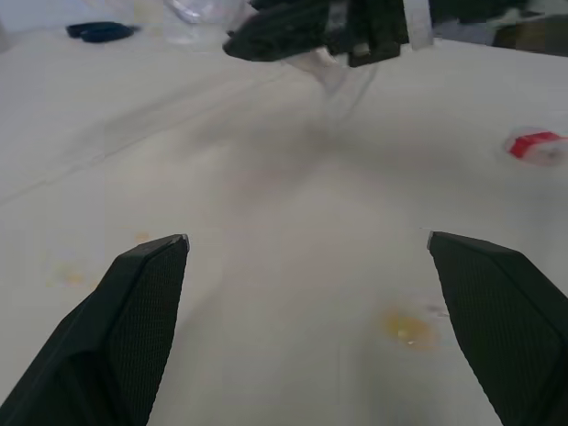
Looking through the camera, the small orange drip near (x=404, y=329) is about 14.9 centimetres away.
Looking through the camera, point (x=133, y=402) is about 6.5 centimetres away.
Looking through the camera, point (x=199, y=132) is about 28.3 centimetres away.
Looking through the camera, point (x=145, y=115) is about 30.8 centimetres away.
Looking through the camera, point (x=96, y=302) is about 6.4 centimetres away.
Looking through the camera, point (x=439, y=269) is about 10.1 centimetres away.
